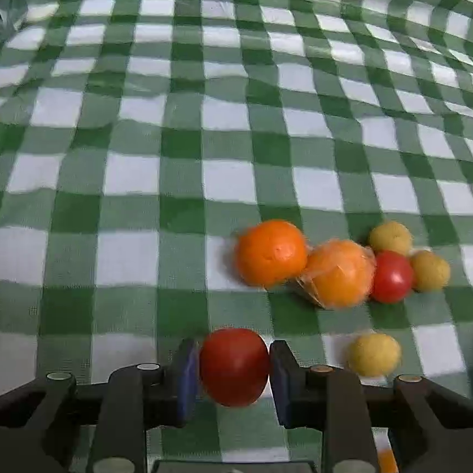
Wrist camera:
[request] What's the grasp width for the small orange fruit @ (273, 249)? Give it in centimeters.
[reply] I'd say 3.8 centimeters.
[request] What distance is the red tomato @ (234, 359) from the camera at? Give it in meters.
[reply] Roughly 0.142 meters.
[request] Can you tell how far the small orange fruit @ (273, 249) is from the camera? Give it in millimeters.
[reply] 203 millimeters or so.
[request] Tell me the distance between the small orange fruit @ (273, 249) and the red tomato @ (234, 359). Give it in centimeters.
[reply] Straight line: 7.4 centimeters.
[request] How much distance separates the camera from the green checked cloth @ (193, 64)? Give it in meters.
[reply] 0.308 meters or so.
